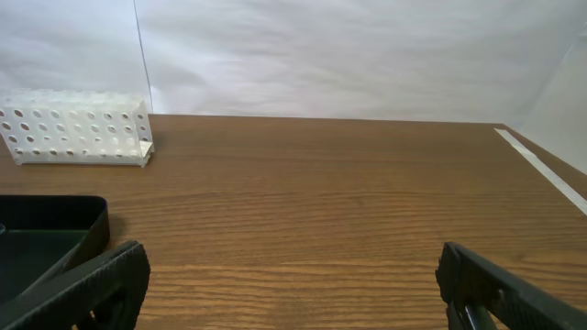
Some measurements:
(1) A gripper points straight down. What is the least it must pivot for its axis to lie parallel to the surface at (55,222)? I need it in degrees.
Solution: 7 deg
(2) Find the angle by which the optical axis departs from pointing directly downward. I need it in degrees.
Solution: 58 deg
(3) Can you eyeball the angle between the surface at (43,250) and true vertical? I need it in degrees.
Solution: 89 deg
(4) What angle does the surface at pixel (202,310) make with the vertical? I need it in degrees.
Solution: 90 deg
